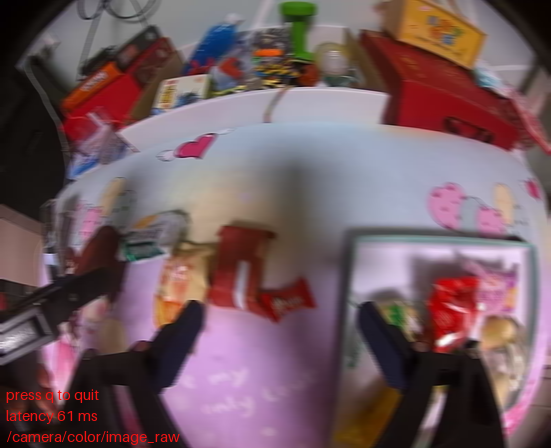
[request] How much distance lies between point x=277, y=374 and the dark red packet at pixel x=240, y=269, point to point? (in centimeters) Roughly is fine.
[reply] 10 centimeters
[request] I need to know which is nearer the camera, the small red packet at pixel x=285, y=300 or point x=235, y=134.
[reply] the small red packet at pixel x=285, y=300
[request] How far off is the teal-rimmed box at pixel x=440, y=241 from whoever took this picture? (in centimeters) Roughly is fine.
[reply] 17 centimeters
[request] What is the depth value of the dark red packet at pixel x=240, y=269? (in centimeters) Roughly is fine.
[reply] 17 centimeters
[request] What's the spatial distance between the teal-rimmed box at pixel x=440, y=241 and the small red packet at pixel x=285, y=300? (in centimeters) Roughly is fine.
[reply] 17 centimeters
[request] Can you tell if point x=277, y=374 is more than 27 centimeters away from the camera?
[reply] no
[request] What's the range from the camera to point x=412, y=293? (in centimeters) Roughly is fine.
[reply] 17 centimeters
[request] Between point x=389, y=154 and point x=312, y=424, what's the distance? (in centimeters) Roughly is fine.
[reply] 30 centimeters
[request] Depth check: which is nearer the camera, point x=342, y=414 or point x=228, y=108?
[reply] point x=342, y=414
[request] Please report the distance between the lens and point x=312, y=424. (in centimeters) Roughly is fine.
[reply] 15 centimeters
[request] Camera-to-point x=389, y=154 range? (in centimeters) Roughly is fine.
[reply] 21 centimeters
